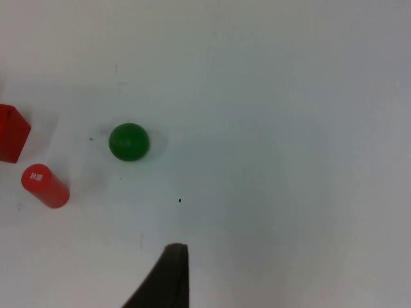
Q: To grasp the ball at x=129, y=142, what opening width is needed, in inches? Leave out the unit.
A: 1.8
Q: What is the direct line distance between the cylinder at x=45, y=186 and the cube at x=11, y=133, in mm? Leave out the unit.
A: 98
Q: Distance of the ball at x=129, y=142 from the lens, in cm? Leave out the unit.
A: 43.1
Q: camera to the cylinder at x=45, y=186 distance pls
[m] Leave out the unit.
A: 0.384
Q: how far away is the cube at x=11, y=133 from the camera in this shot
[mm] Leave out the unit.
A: 439
